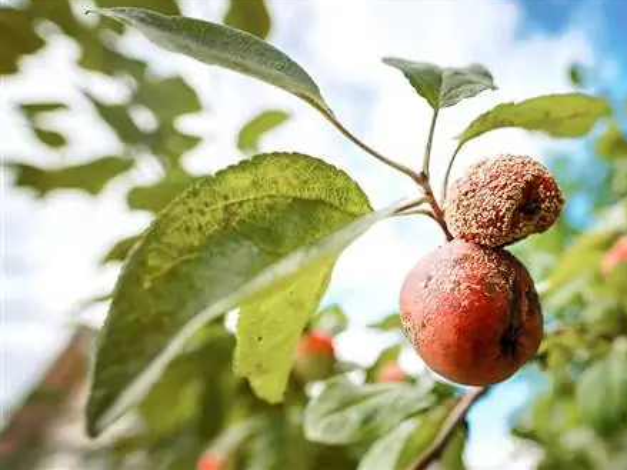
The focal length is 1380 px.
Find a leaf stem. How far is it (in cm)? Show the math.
Location: (369, 149)
Opposite edges: (320, 112), (417, 180)
Size in the image = √((417 − 320)² + (180 − 112)²) = 118 px
Real size ≈ 3.3 cm
Depth = focal length × real size / size in the image = 1380 × 3.3 / 118 = 38.6 cm
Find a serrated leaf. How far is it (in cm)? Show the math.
Location: (219, 265)
Opposite edges: (87, 407), (333, 167)
Size in the image = √((333 − 87)² + (407 − 167)²) = 344 px
Real size ≈ 7.9 cm
Depth = focal length × real size / size in the image = 1380 × 7.9 / 344 = 31.7 cm
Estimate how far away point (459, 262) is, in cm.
35.5
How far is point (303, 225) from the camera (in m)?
0.345
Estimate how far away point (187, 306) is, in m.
0.308
